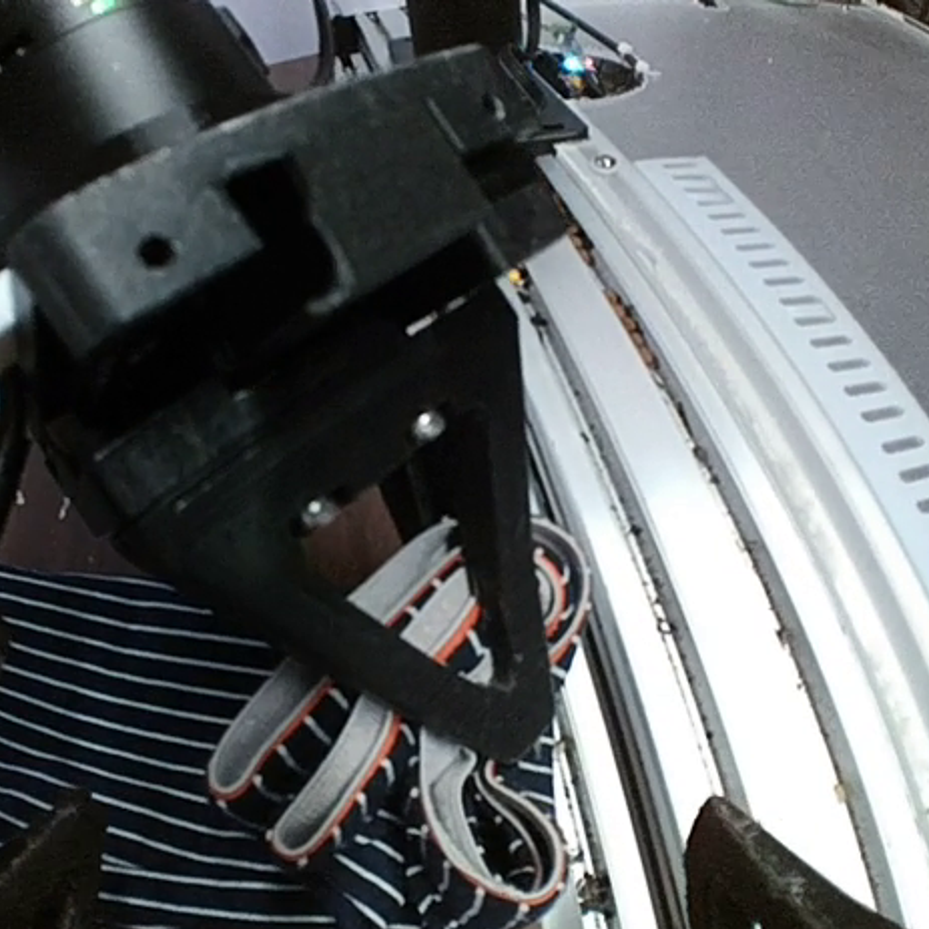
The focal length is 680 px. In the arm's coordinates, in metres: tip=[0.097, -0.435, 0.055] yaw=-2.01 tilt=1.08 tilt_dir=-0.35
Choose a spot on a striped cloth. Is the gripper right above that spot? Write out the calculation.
Striped cloth: at (127, 681)
Spot straight below the gripper: (415, 863)
Gap right in the picture ~ -0.078 m
Gap up in the picture ~ 0.046 m
Picture right, in the arm's axes = (cos(yaw), sin(yaw)) = (cos(-2.01), sin(-2.01)) = (-0.425, -0.905)
Picture up, in the arm's axes = (-sin(yaw), cos(yaw)) = (0.905, -0.425)
Move = gap right * picture right + gap up * picture up = -0.078 * (-0.425, -0.905) + 0.046 * (0.905, -0.425) = (0.075, 0.051) m
Target = tip + move = (0.097, -0.435) + (0.075, 0.051) = (0.172, -0.384) m
Length of the move = sqrt(0.075**2 + 0.051**2) = 0.091 m
Lined up (within 0.02 m)? 0.091 >= 0.02, so no
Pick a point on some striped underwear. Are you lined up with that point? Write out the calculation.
Striped underwear: at (310, 831)
Spot straight below the gripper: (415, 863)
Gap right in the picture ~ -0.016 m
Gap up in the picture ~ 0.004 m
Picture right, in the arm's axes = (cos(yaw), sin(yaw)) = (cos(-2.01), sin(-2.01)) = (-0.425, -0.905)
Picture up, in the arm's axes = (-sin(yaw), cos(yaw)) = (0.905, -0.425)
Move = gap right * picture right + gap up * picture up = -0.016 * (-0.425, -0.905) + 0.004 * (0.905, -0.425) = (0.010, 0.013) m
Target = tip + move = (0.097, -0.435) + (0.010, 0.013) = (0.107, -0.422) m
Length of the move = sqrt(0.010**2 + 0.013**2) = 0.016 m
Lined up (within 0.02 m)? 0.016 < 0.02, so yes
